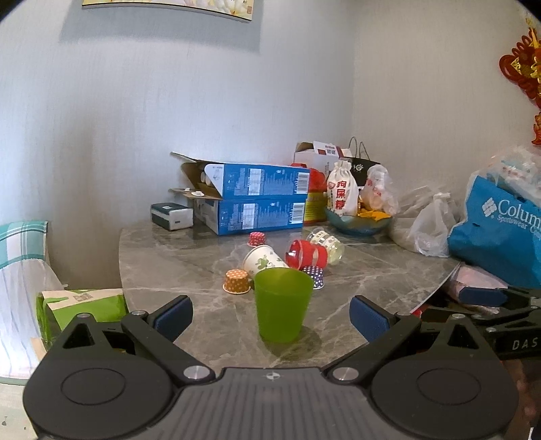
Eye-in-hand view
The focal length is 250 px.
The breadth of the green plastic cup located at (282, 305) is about 0.065 meters.
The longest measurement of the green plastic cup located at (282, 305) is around 0.102 meters.
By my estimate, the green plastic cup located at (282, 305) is 0.288 meters from the camera.
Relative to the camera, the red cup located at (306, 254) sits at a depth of 0.485 meters.
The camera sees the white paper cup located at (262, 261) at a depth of 0.429 meters.
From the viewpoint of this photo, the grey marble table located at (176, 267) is 0.501 meters away.
